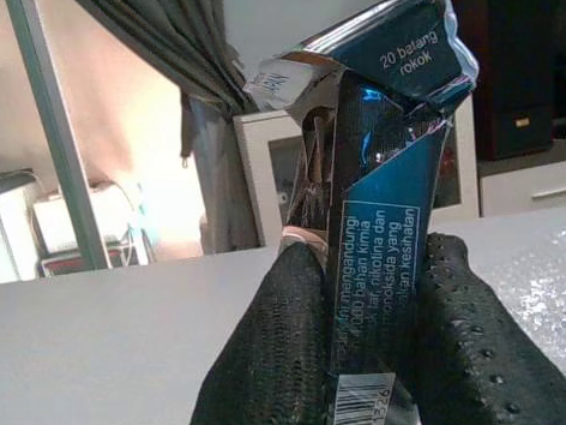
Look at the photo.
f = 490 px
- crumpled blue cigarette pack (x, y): x=380, y=179
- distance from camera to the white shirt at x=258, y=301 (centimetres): not in the image
